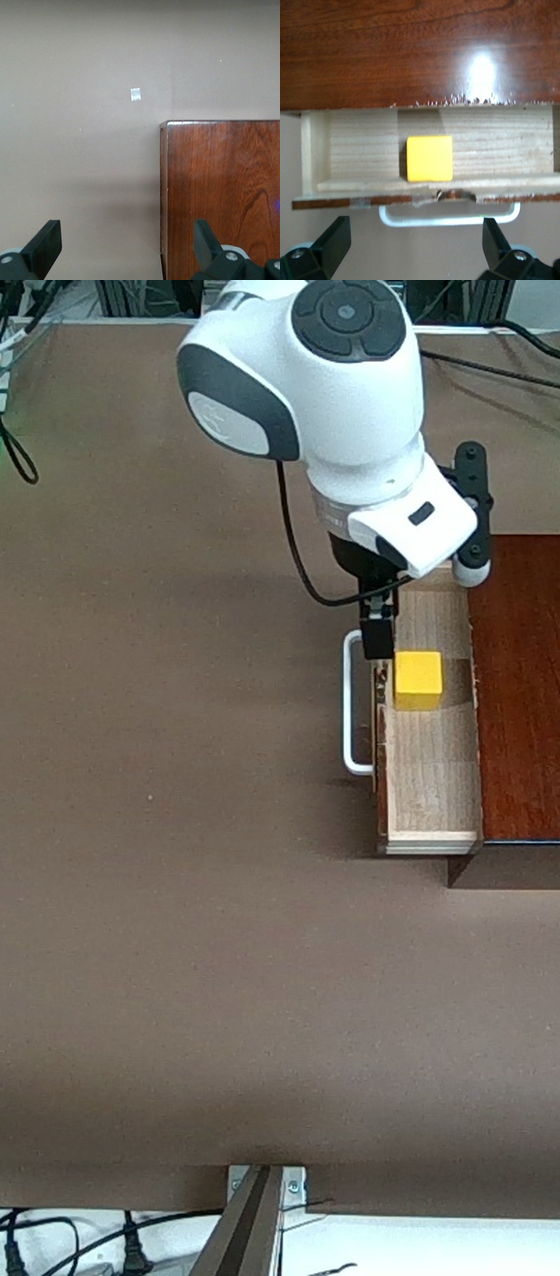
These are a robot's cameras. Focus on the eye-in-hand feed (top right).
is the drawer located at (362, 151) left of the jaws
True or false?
true
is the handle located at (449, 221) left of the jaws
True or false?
false
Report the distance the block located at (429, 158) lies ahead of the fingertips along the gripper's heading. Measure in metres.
approx. 0.086 metres
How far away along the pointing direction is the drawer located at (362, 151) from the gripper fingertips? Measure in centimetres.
approx. 12.7 centimetres
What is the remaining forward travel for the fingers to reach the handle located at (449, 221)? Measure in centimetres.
approx. 12.0 centimetres
